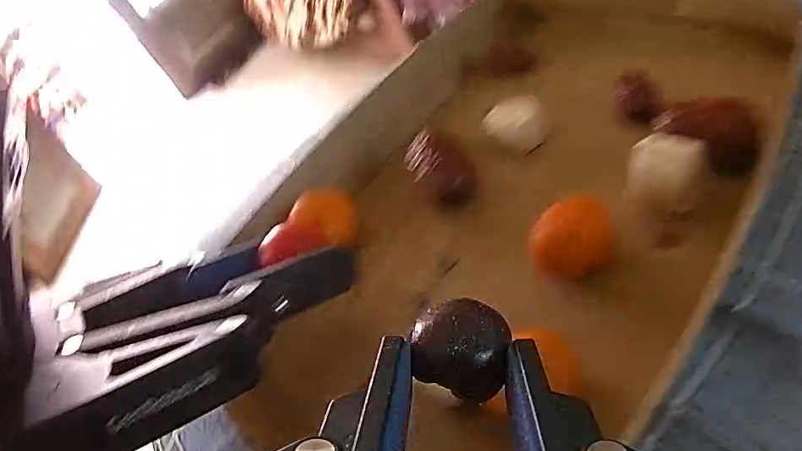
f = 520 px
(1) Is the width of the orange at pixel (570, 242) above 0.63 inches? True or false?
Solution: true
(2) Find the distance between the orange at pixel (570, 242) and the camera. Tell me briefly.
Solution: 7.3 inches.
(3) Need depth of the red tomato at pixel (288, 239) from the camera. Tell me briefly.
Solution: Roughly 8.4 inches.
